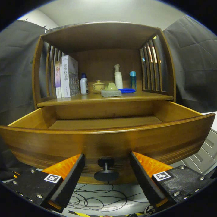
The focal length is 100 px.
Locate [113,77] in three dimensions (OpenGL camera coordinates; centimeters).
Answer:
(3.6, 23.8, -62.6)

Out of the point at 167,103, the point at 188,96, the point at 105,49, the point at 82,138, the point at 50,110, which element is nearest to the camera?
the point at 82,138

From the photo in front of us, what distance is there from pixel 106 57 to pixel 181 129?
25.60 inches

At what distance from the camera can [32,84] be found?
0.284 metres

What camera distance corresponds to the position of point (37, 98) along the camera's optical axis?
316 millimetres

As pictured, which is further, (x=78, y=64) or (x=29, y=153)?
(x=78, y=64)

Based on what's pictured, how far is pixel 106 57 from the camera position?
0.589 metres

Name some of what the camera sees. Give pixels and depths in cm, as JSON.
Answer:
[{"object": "blue cap", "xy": [83, 84], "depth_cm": 50.2}, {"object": "drawer", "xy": [104, 141], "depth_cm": 13.0}, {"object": "pump bottle", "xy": [118, 77], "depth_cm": 54.4}, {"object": "small lidded pot", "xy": [98, 86], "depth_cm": 51.7}, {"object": "countertop", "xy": [150, 97], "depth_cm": 31.8}, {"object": "wooden cabinet", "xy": [102, 39], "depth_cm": 41.7}]

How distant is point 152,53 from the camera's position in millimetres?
401

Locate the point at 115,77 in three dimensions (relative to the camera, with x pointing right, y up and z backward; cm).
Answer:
(4.4, 20.9, -55.0)

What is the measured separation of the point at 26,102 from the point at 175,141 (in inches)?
41.49

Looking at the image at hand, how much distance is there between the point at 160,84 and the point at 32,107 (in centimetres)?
104.0

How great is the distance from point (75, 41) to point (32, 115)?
1.580 feet

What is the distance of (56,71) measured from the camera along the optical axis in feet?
1.448

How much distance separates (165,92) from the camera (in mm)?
366

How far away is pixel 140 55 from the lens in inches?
22.37

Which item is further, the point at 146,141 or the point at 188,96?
the point at 188,96

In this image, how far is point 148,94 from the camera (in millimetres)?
396
